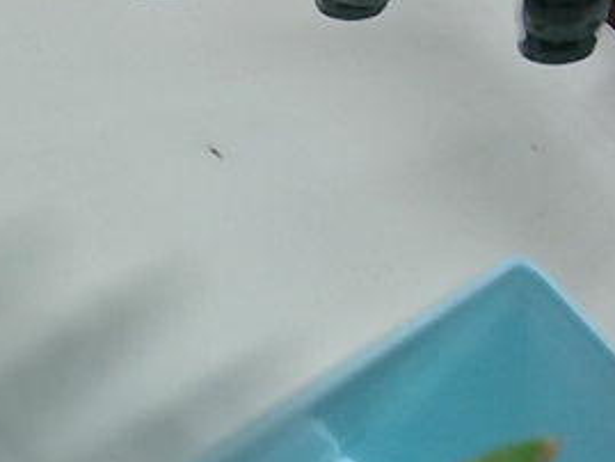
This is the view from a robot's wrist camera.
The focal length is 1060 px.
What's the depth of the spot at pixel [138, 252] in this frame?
15.4 in
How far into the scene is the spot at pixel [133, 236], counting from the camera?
15.6 in
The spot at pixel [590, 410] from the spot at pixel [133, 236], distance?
6.9 in
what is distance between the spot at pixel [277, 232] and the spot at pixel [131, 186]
2.9 in
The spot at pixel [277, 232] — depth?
18.1 in
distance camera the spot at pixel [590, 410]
12.5 in
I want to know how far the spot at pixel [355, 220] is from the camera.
20.0 in
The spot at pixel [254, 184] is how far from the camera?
18.7 in
